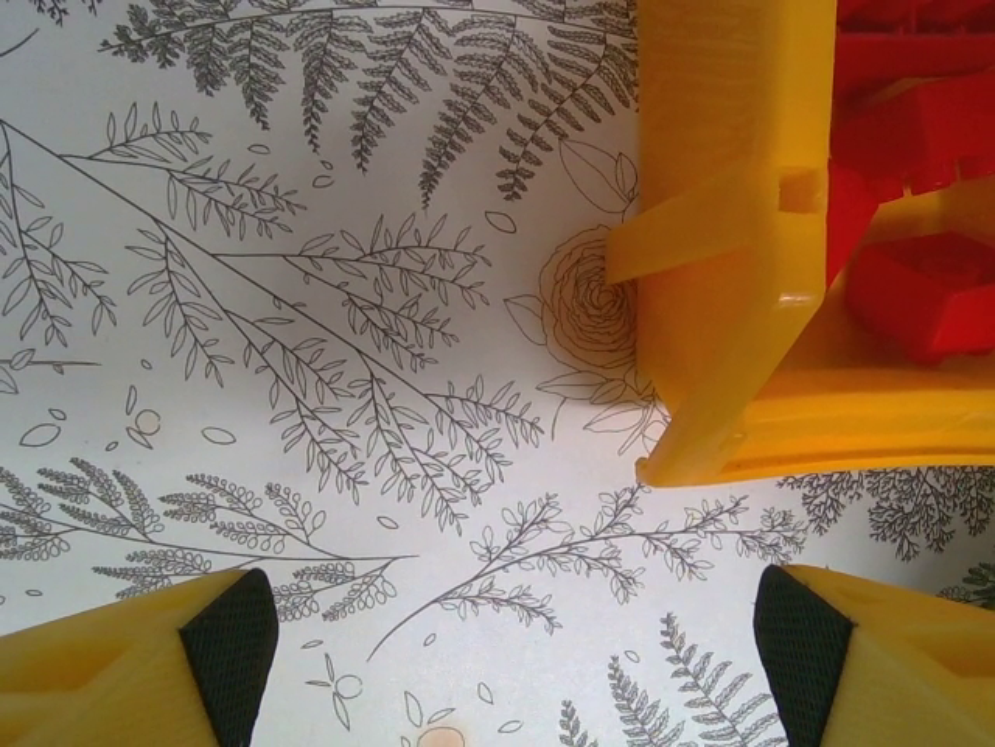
Q: how much left or right till im lined up with the red lego at pixel (921, 291)
Use cm. Positive means right.
A: 10
Q: How far forward of the tool tip is the red lego at pixel (921, 291), along the tool axis? Use cm.
A: 8
